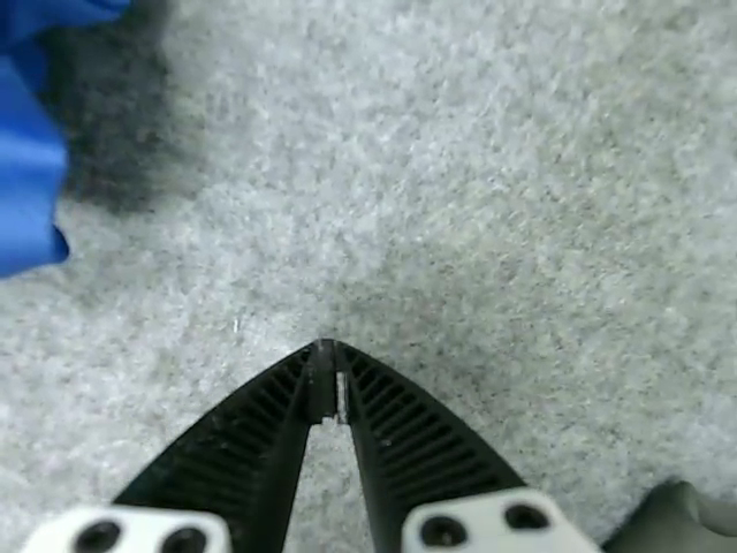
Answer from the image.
- the surface at (601, 387) depth from viewpoint (cm): 12.7
- the surface at (623, 365) depth (from camera) (cm): 12.5
- camera depth of the surface at (157, 422) (cm): 12.1
